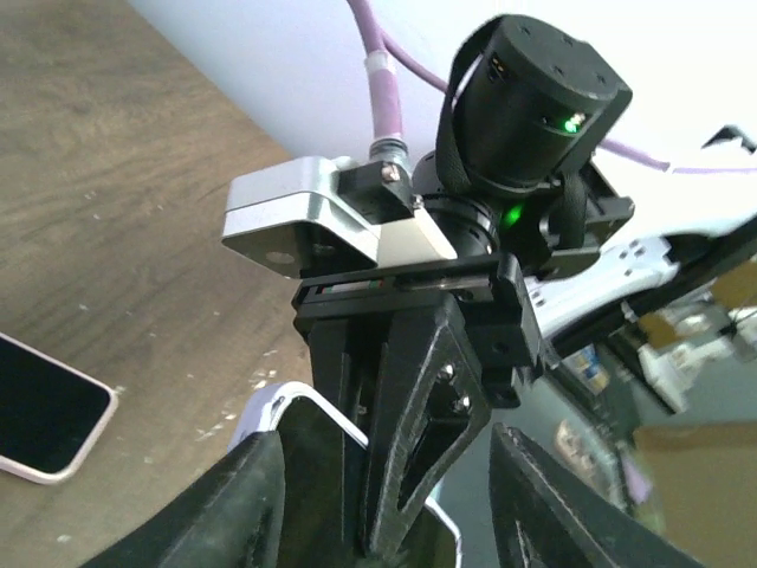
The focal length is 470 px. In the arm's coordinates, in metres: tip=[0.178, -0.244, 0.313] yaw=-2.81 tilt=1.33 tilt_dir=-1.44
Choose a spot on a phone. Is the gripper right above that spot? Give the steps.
Phone: pixel (56, 411)
Spot straight below the gripper: (278, 520)
Gap right in the picture ~ -0.057 m
Gap up in the picture ~ 0.130 m
Picture right, in the arm's axes = (cos(yaw), sin(yaw)) = (cos(-2.81), sin(-2.81)) = (-0.946, -0.326)
Picture up, in the arm's axes = (-sin(yaw), cos(yaw)) = (0.326, -0.946)
Move = gap right * picture right + gap up * picture up = -0.057 * (-0.946, -0.326) + 0.130 * (0.326, -0.946) = (0.096, -0.104) m
New position = tip + move = (0.178, -0.244) + (0.096, -0.104) = (0.274, -0.348) m
Distance to move = sqrt(0.096**2 + (-0.104)**2) = 0.142 m
Lined up (within 0.02 m)? 0.142 >= 0.02, so no
